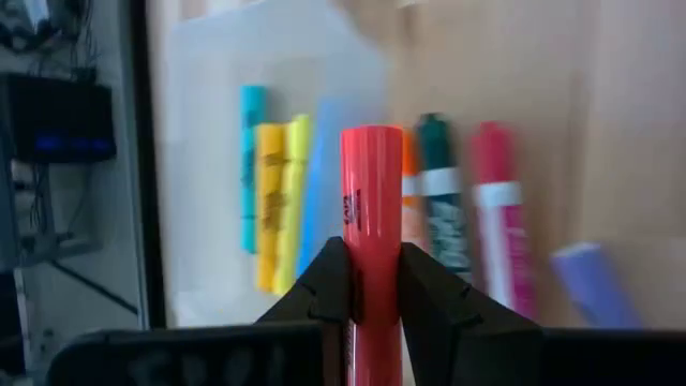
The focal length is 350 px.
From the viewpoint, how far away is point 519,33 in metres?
0.160

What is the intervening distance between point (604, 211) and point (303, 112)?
178 mm

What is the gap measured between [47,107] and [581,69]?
273.4 centimetres

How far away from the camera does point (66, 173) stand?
2.582 meters

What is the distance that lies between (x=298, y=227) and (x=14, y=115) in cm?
255.4

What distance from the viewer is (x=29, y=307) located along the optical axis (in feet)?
11.654

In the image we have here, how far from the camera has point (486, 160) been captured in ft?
0.528

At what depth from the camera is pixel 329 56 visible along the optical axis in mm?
222

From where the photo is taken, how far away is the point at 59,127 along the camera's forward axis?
2120 mm

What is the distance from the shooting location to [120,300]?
250.6 centimetres

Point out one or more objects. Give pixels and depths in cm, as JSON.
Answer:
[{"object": "pink marker", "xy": [369, 204], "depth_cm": 9.7}]

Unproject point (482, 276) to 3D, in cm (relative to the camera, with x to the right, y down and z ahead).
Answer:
(7.0, 4.1, 17.8)

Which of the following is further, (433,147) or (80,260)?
(80,260)

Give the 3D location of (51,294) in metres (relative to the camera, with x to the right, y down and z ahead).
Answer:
(-2.757, 0.919, 3.218)

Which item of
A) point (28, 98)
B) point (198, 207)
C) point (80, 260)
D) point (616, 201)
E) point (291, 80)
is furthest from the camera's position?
point (80, 260)

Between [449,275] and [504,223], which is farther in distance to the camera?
[504,223]

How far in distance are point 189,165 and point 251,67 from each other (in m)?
0.120

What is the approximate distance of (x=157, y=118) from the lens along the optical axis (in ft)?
1.153
